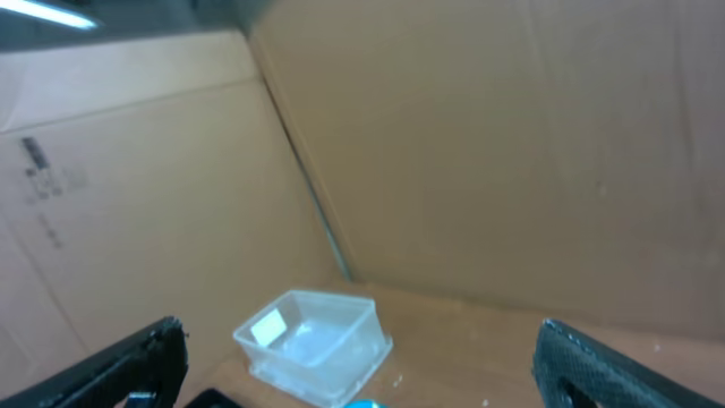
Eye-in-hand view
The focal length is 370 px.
distance camera to the spot at [408, 61] (inches) = 25.0
depth to the spot at [53, 282] (inches) = 28.7
the spot at [493, 65] range from camera (inches) = 21.0
